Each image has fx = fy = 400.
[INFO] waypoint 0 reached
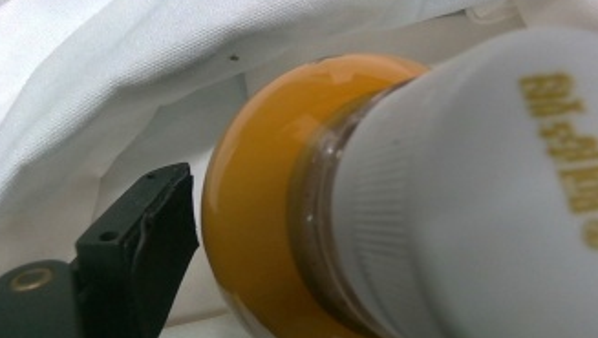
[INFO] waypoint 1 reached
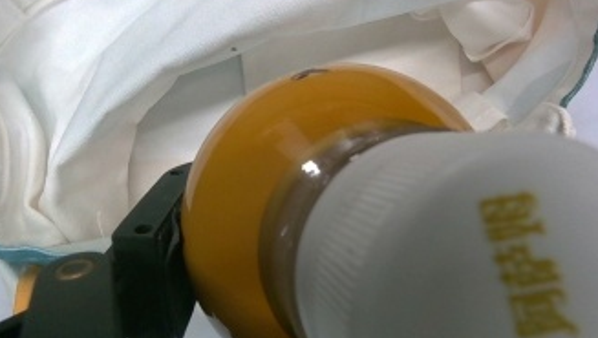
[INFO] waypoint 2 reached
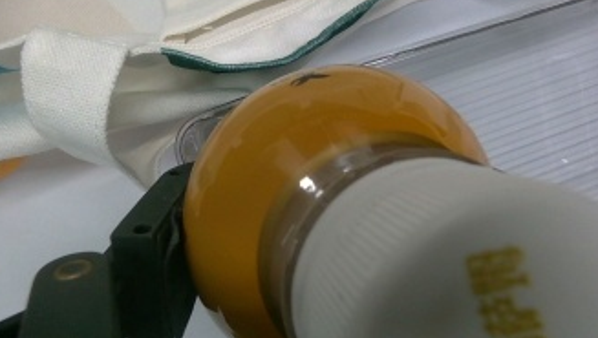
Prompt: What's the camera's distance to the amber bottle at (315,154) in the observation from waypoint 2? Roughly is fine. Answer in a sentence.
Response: I'd estimate 78 mm.

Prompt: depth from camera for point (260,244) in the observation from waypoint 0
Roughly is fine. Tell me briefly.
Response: Approximately 81 mm.

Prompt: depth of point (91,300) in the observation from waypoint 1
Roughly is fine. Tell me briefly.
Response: Looks like 68 mm.

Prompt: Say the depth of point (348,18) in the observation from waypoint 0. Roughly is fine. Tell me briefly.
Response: 130 mm or so.

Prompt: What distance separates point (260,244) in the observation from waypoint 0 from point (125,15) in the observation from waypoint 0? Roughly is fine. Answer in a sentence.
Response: My estimate is 85 mm.

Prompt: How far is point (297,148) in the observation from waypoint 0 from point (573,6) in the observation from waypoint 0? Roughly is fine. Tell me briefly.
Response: About 148 mm.

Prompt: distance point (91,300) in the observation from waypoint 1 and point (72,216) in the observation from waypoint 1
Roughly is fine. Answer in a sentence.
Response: I'd say 147 mm.

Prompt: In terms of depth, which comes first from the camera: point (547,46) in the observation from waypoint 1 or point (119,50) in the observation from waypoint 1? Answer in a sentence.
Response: I'd say point (119,50) in the observation from waypoint 1.

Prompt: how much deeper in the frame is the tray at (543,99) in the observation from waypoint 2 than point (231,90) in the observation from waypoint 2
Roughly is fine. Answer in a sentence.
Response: The tray at (543,99) in the observation from waypoint 2 is 94 mm farther back.

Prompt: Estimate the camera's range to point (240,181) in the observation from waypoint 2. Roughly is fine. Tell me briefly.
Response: Looks like 82 mm.

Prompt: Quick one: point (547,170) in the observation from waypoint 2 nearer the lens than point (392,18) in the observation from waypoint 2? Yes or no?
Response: No.

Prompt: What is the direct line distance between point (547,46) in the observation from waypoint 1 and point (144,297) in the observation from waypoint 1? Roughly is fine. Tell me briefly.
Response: Close to 231 mm.

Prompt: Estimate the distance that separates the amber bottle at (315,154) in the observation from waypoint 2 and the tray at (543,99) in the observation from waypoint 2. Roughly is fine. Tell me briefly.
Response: 212 mm or so.

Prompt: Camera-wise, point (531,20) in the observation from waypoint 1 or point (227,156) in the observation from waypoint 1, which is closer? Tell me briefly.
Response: Should be point (227,156) in the observation from waypoint 1.

